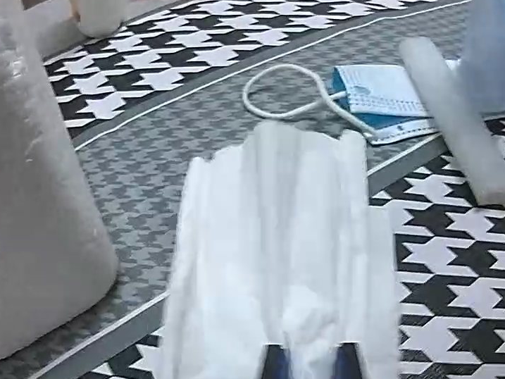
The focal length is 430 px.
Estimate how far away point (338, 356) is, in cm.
11.6
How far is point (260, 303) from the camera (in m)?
0.134
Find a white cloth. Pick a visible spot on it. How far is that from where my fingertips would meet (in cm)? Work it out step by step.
Where the fingertips would meet: at (307, 358), depth ~ 13.1 cm
White cloth: at (284, 256), depth ~ 14.2 cm
Ahead = object depth - fingertip depth = 14.2 - 13.1 = 1.1 cm
Right of the fingertips ~ -0.8 cm
Down from the fingertips ~ -3.1 cm
Straight-line distance = sqrt(ahead**2 + right**2 + down**2) = sqrt(1.1**2 + (-0.8)**2 + (-3.1)**2) = 3.4 cm
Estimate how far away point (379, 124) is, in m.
0.192
